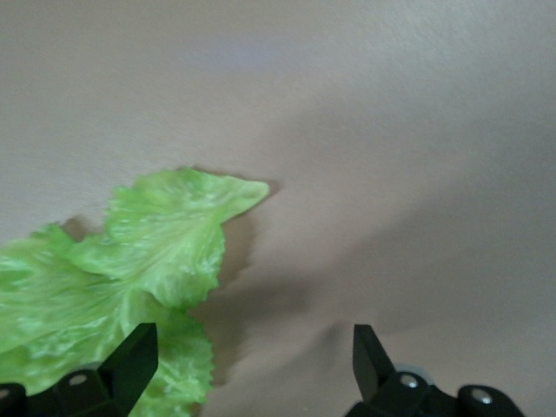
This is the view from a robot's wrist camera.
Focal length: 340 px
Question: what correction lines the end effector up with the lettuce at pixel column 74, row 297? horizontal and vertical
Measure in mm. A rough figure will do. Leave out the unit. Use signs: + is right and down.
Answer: [-84, -21]

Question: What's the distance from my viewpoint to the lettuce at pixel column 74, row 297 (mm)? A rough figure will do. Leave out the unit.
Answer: 153

